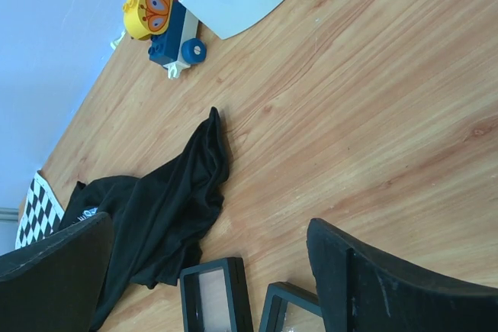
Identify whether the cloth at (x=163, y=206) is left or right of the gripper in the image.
left
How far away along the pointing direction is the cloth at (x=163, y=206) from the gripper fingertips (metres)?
0.110m
